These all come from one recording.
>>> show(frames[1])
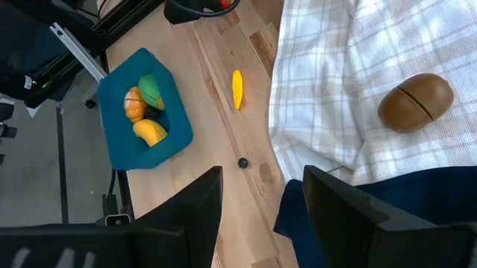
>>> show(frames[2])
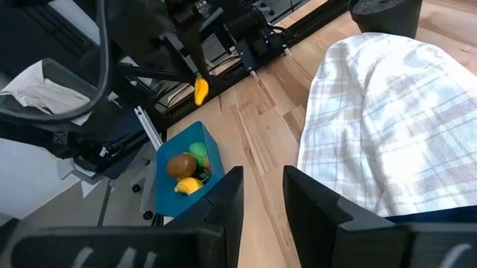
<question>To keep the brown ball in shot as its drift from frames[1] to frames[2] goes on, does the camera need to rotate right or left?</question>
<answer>Left</answer>
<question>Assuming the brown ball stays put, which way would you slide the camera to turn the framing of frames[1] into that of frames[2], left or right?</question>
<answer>Right</answer>
